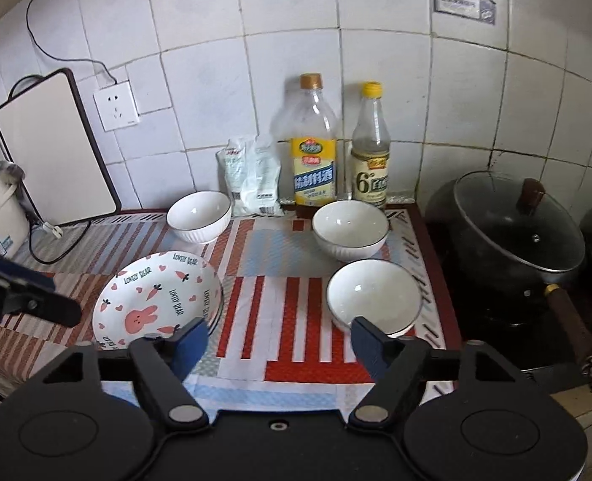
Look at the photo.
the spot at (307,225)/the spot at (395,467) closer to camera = spot at (395,467)
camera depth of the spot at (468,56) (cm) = 40
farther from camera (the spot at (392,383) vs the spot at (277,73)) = spot at (277,73)
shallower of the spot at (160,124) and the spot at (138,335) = spot at (138,335)
